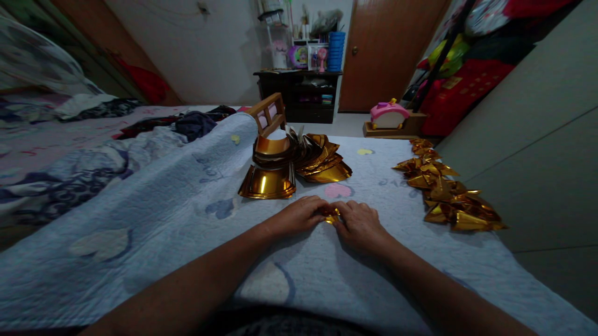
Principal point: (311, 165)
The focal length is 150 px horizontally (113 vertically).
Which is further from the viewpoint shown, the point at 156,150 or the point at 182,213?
the point at 156,150

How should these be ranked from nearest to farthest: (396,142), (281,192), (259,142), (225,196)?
(281,192) → (225,196) → (259,142) → (396,142)

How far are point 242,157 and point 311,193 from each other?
377 mm

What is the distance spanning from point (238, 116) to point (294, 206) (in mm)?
551

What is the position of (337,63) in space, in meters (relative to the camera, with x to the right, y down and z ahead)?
(0.246, -1.291, 1.378)

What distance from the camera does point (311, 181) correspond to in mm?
398

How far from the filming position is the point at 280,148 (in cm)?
41.8

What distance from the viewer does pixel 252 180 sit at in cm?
35.8

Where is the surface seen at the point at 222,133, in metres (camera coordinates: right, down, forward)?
(-0.301, -0.145, 0.494)

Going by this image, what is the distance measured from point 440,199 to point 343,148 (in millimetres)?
332

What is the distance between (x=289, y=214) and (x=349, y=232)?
0.367ft

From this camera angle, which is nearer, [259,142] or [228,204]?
[228,204]

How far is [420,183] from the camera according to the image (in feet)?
1.214

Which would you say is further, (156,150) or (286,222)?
(156,150)

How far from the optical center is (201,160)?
42.2cm

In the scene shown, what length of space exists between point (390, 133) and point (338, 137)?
2.267ft

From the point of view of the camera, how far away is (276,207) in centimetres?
34.0

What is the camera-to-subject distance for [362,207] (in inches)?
11.96

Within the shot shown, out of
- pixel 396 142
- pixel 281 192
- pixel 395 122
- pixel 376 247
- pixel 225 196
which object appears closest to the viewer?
pixel 376 247

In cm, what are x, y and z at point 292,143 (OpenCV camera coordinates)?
(-5.5, -8.6, 41.4)

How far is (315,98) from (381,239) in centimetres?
191.8

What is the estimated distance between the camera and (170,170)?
345 mm

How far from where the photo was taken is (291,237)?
26.2 centimetres
